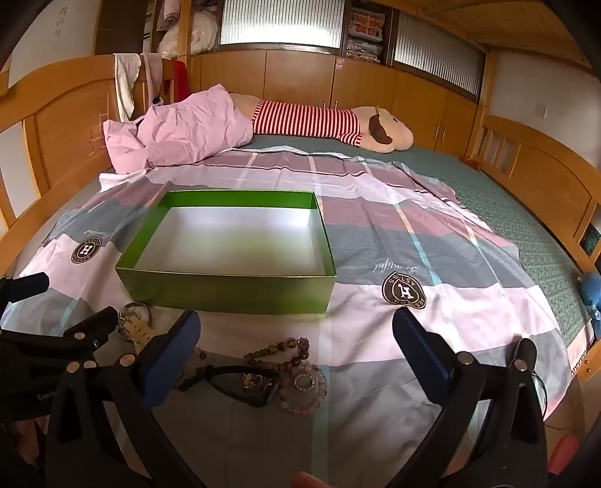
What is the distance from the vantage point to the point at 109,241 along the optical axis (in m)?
0.33

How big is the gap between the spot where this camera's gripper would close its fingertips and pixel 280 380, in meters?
0.14

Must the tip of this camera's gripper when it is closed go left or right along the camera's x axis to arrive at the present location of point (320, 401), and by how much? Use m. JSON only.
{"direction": "right", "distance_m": 0.023}

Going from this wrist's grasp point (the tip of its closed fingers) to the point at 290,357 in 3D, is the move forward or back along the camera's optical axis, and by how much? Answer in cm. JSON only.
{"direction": "forward", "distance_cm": 10.8}

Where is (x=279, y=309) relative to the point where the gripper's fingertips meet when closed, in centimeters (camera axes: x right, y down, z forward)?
(-2.2, 4.2, 14.4)

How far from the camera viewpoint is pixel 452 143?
1.21m

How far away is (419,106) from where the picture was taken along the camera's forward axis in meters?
1.08

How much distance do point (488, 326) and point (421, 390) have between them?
0.627 ft

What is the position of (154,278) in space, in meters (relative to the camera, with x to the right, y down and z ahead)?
(-0.164, 0.039, 0.228)

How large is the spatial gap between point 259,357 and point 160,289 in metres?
0.14

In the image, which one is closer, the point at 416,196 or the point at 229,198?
the point at 229,198

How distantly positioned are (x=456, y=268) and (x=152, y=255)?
539mm

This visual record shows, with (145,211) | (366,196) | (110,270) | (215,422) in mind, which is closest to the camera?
(215,422)

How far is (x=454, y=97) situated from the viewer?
3.280ft

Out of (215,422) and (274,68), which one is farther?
(274,68)

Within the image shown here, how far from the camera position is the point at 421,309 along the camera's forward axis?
0.29m

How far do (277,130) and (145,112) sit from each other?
0.62m

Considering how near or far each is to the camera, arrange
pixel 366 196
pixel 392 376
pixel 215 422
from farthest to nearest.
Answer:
pixel 366 196, pixel 392 376, pixel 215 422

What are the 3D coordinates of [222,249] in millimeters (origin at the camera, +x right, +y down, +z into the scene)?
(-122, 8, 364)

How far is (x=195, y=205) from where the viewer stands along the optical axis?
0.39m

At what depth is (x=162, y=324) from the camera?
24.6cm

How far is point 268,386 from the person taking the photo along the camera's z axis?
0.647ft

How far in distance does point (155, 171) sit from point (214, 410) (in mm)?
639

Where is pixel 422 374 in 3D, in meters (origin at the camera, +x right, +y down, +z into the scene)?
(0.050, 0.052, 0.071)

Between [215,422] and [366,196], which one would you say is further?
[366,196]

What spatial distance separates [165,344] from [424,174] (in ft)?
3.16

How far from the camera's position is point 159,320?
0.25 meters
